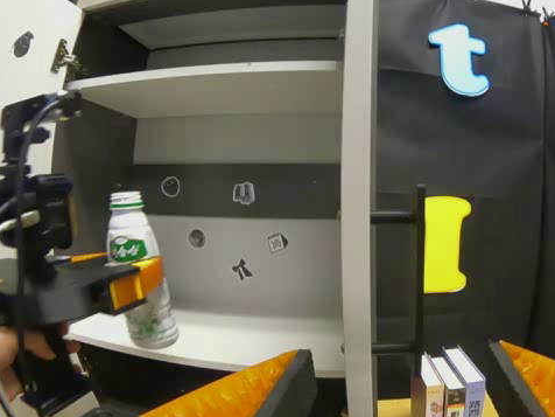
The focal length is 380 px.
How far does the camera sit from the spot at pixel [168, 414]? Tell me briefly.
Its depth is about 100 mm.

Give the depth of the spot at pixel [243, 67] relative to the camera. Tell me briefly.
487 mm.

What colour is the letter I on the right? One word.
Yellow

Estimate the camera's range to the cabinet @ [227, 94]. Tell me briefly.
Roughly 604 mm from the viewpoint.

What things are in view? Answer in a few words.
Bottle, cabinet, stickers, books, letters, grippers, dark curtain

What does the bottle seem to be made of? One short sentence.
It seems to be made of plastic.

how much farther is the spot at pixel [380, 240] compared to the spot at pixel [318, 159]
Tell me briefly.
251 mm.

